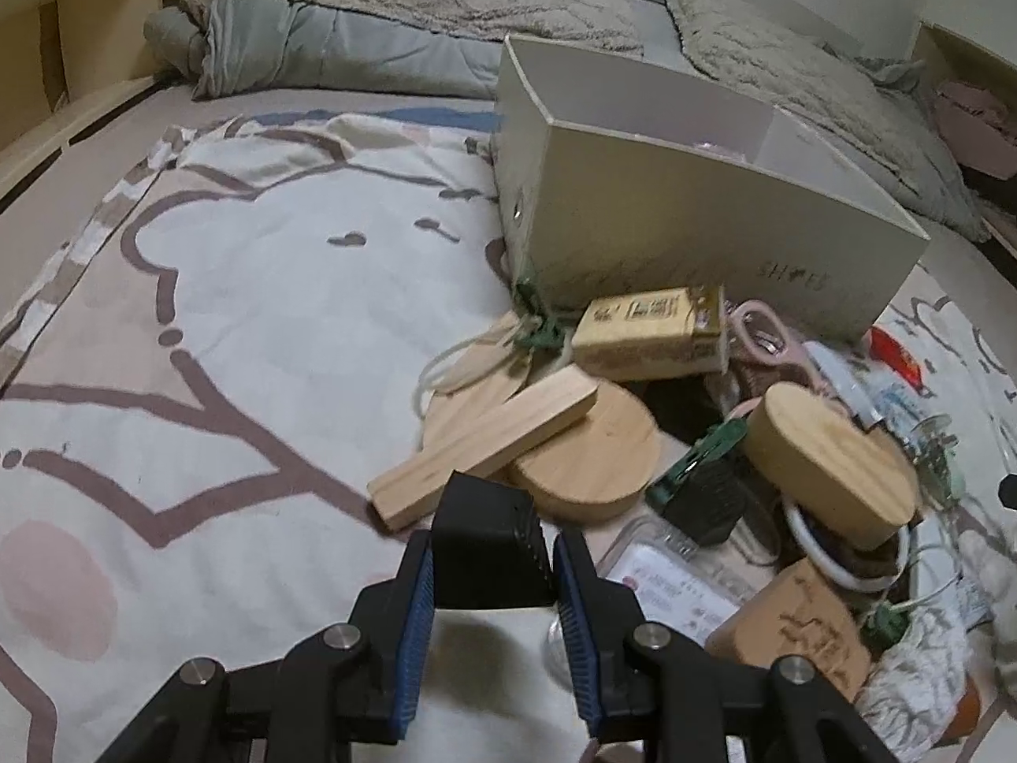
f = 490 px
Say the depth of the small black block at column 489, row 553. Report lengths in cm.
11.1 cm.

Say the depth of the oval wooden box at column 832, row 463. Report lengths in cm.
16.1 cm.

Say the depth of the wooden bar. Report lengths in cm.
18.1 cm.

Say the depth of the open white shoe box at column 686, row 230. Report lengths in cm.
23.8 cm.

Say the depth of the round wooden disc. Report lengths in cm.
19.2 cm.

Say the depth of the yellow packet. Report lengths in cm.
20.9 cm.

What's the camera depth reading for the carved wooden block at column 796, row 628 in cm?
13.8 cm.

